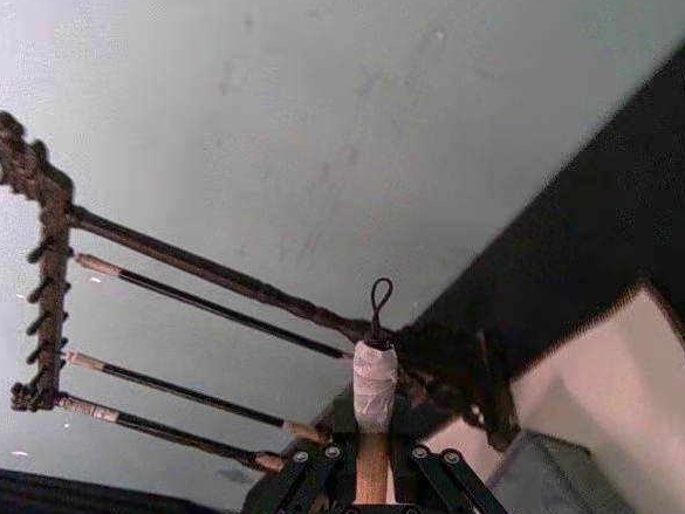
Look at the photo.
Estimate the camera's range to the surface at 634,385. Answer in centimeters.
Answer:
Approximately 25.7 cm
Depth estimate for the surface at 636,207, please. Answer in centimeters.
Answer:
Approximately 30.8 cm
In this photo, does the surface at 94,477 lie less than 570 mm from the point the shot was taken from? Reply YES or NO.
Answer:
NO
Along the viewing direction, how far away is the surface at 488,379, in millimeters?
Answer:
Approximately 346 mm
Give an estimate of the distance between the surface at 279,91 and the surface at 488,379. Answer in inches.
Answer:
Approximately 11.1 in
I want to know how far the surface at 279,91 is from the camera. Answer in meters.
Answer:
Approximately 0.377 m
